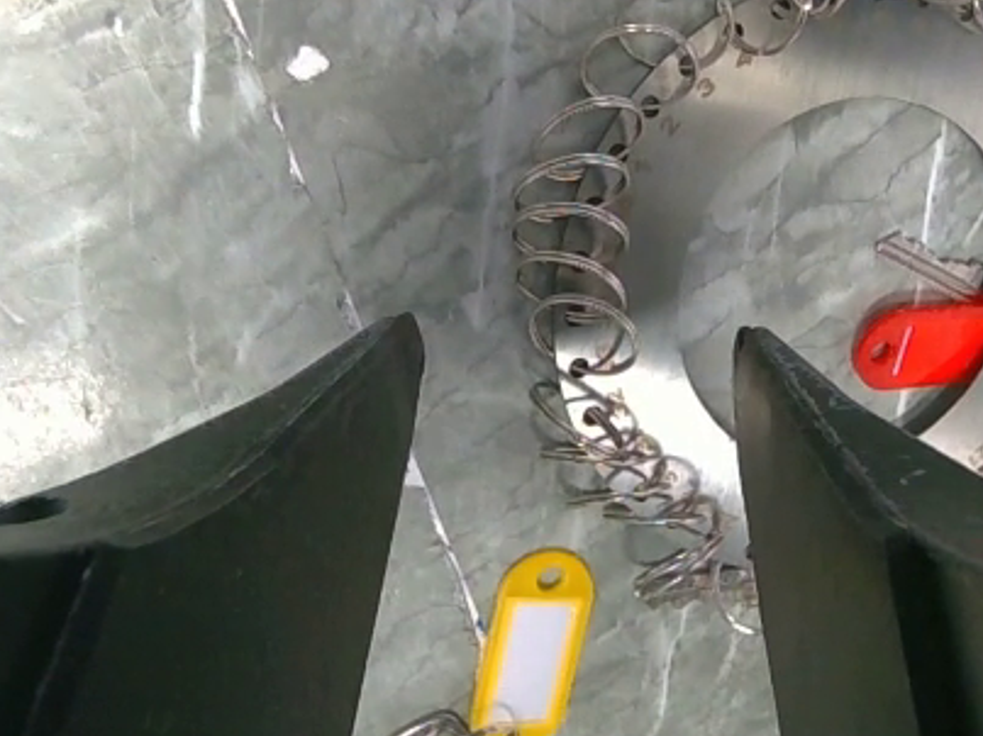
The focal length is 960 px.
Along the horizontal axis of the image, is the red key at (930, 337) left or right of the yellow tag at (528, 644)?
=> right
After the gripper moves 7 cm in its pointing direction, are the fingertips beyond the point level with the red key at (930, 337)? (yes/no)
=> yes
quick one: in the image, would the yellow tag at (528, 644) go down or up to get to the red key at (930, 337)?
=> up
